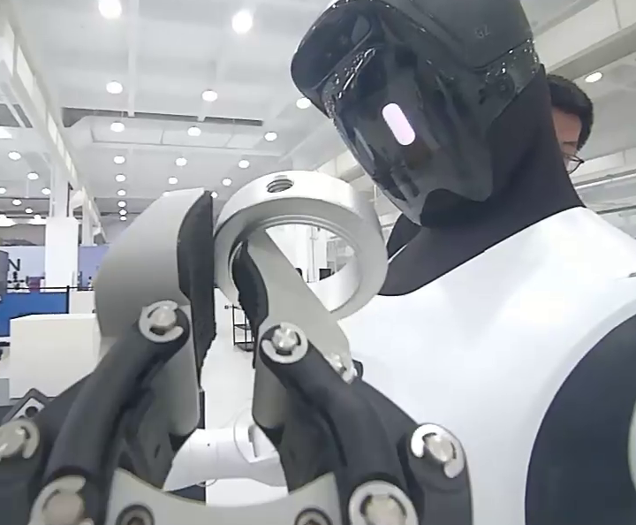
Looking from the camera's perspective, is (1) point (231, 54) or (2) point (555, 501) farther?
(1) point (231, 54)

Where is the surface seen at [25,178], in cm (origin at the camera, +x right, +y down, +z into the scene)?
(-537.2, -152.8, 679.9)

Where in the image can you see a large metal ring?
[353,212]

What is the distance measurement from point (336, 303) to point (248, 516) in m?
0.096

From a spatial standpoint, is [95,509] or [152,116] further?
[152,116]

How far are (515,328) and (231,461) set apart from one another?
0.592m

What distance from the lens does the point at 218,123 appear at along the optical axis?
7669 millimetres

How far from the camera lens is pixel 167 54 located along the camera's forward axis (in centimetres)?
561.1

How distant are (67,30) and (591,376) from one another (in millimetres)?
6523

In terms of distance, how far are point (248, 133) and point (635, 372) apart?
825.9 cm

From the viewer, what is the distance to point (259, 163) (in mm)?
8583

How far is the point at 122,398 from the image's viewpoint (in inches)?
2.83

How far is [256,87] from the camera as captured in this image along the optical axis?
6751 millimetres

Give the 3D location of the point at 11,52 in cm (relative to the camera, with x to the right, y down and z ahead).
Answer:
(-381.5, -265.8, 442.7)

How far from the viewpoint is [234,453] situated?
0.734 m

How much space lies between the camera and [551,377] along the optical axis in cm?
26.5

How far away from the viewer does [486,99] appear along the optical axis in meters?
0.339

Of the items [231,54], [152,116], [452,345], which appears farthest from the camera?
[152,116]
